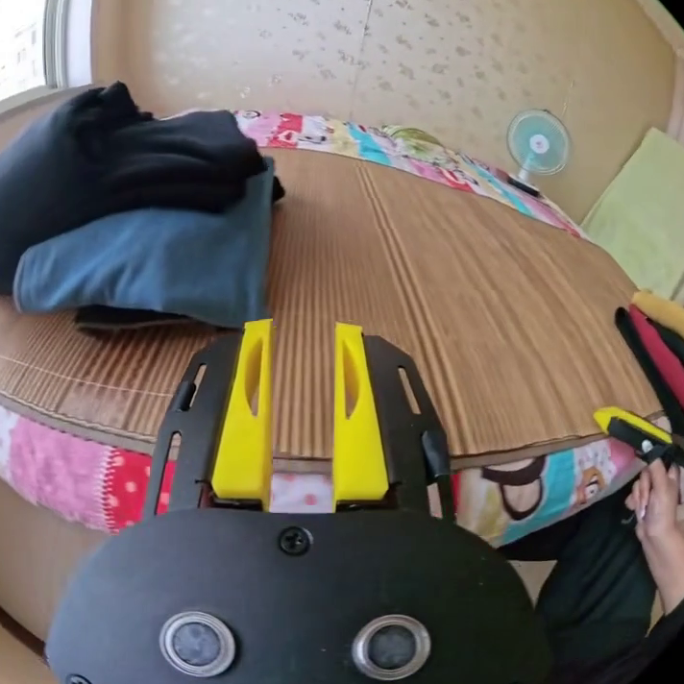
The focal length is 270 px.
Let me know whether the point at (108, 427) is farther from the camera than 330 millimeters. No
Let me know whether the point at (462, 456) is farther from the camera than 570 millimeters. No
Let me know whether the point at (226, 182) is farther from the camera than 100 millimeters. Yes
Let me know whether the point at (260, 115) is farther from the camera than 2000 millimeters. No
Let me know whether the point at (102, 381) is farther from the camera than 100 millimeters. Yes
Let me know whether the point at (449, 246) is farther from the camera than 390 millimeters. Yes
